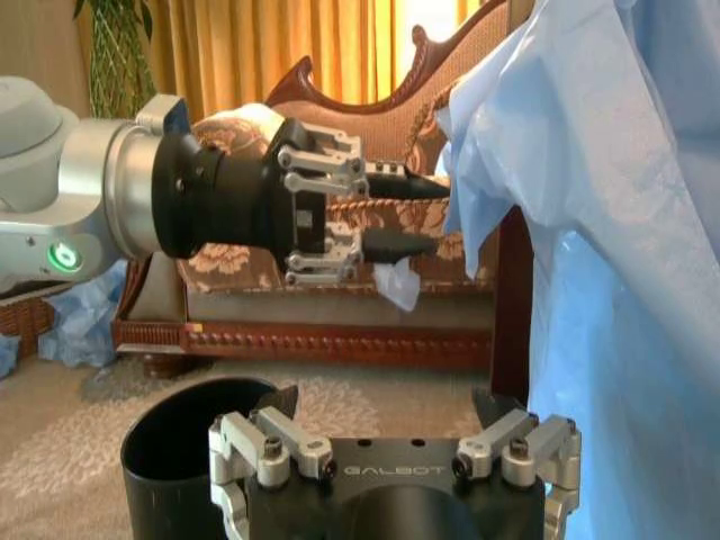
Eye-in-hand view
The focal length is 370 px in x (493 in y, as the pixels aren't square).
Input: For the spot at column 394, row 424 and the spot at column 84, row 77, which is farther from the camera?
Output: the spot at column 84, row 77
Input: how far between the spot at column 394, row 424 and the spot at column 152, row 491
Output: 0.65 meters
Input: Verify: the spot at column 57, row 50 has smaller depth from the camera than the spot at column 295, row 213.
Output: no
